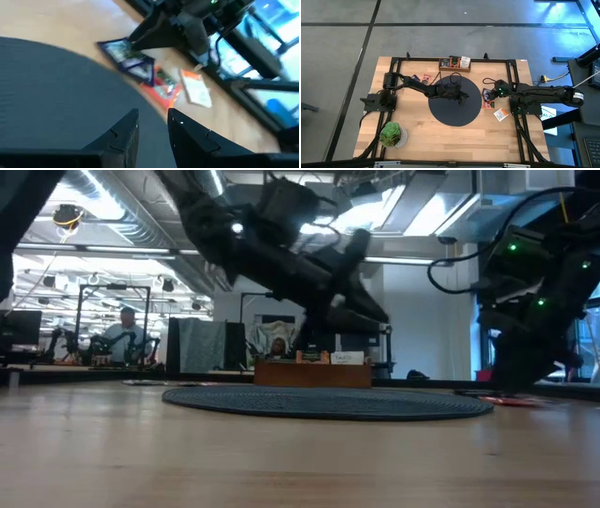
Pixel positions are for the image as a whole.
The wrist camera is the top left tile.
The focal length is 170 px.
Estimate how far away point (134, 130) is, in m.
0.081
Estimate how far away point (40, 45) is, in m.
0.203
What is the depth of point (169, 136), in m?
0.092
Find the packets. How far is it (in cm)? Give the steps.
Location: (142, 69)
Edges: (106, 41), (154, 78)
Apparent size = √((154 − 106)² + (78 − 41)²) = 61 px
Actual size ≈ 10.0 cm
Depth = focal length × actual size ÷ apparent size = 170 × 10.0 ÷ 61 = 27.9 cm
